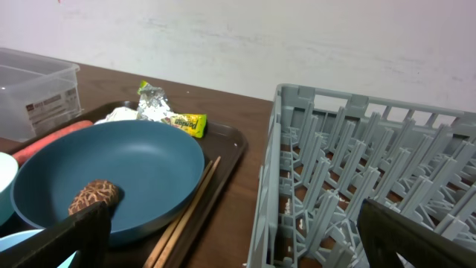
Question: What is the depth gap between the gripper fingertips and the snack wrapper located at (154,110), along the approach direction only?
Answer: Around 34.8 centimetres to go.

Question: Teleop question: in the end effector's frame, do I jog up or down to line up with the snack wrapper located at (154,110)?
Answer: Move down.

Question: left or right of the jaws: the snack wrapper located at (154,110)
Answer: Pretty sure it's left.

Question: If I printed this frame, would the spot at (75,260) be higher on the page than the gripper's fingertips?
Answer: No.

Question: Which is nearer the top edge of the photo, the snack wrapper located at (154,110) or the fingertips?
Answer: The snack wrapper located at (154,110) is closer to the top edge than the fingertips.

